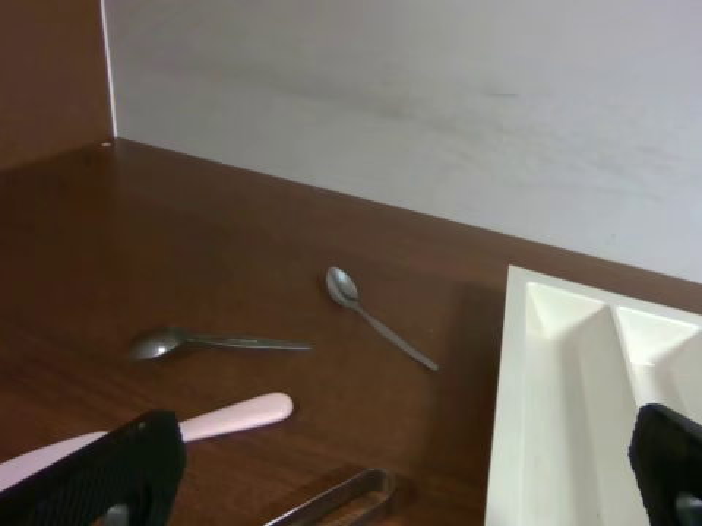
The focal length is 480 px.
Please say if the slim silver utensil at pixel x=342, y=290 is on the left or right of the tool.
Left
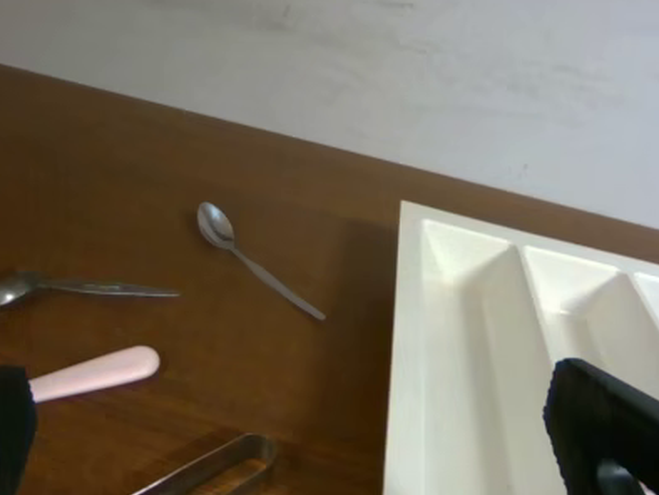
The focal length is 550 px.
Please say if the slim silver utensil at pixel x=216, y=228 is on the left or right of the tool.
Left
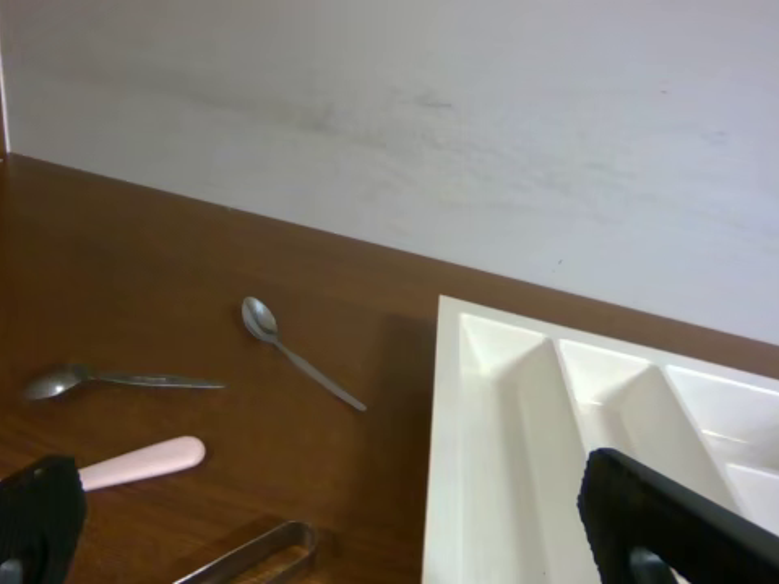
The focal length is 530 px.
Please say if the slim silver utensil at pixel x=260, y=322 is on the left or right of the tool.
Left
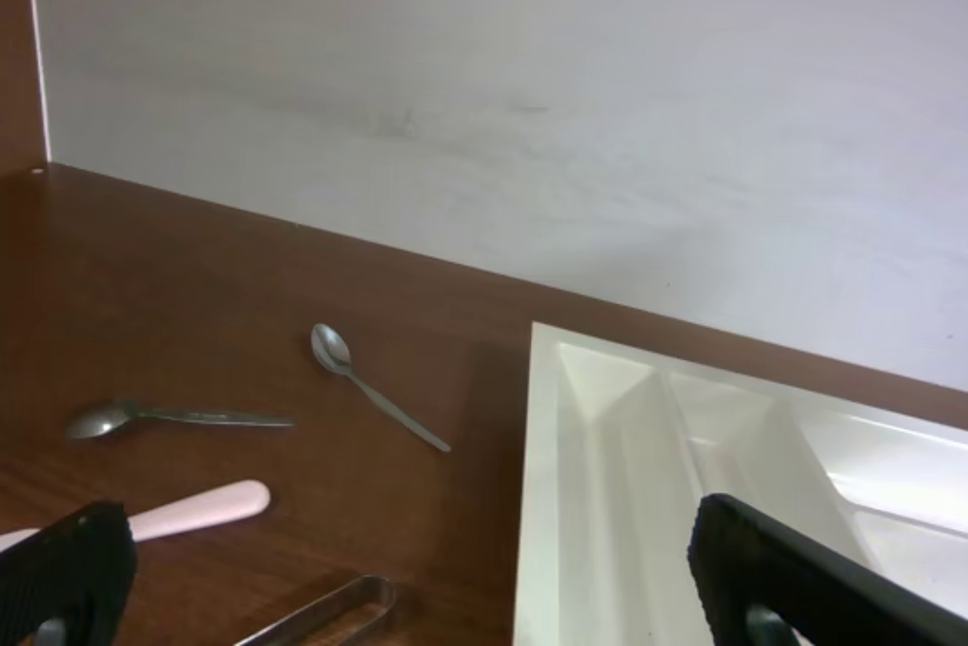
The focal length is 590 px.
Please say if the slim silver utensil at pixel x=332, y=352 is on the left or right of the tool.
Left
